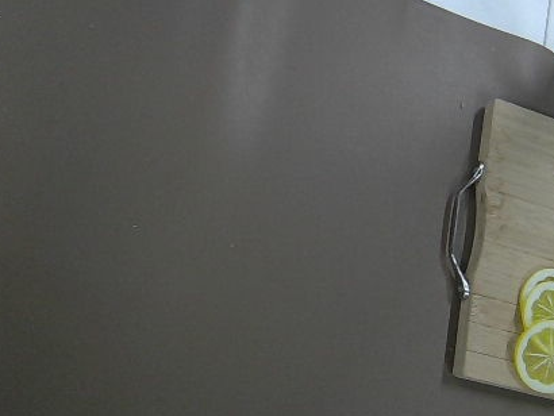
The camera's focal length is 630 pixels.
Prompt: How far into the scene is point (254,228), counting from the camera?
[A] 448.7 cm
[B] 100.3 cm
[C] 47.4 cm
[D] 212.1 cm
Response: C

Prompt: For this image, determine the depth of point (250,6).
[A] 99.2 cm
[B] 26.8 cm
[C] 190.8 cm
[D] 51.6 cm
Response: D

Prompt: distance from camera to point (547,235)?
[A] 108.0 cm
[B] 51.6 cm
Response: B

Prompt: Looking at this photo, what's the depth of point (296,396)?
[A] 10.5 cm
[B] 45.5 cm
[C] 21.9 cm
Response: B

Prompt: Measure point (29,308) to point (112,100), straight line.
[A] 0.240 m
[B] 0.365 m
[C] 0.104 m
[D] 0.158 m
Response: D

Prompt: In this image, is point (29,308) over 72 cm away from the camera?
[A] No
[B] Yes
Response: A

